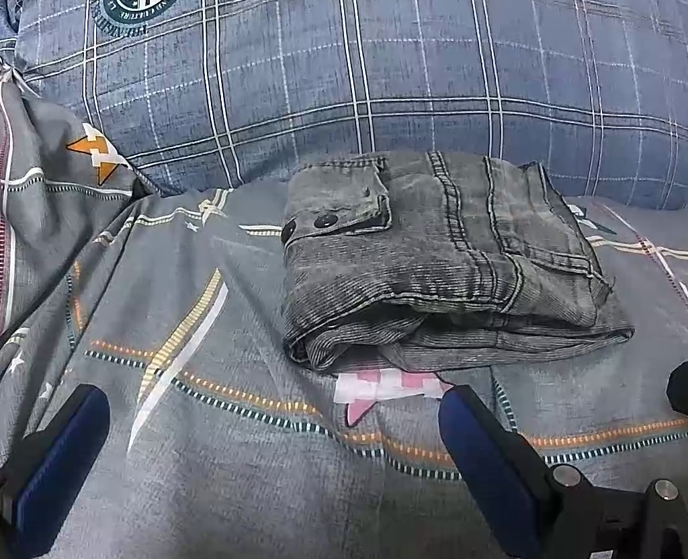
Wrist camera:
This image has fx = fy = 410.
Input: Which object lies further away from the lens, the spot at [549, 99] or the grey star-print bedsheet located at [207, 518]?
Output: spot at [549, 99]
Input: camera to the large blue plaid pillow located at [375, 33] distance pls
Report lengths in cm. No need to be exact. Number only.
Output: 39
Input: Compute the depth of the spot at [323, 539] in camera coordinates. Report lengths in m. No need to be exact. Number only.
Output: 0.15
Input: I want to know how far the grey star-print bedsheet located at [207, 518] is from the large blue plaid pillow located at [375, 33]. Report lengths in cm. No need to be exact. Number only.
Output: 45
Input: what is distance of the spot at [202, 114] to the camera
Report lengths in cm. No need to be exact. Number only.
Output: 41
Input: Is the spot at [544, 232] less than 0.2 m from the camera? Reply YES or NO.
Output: NO
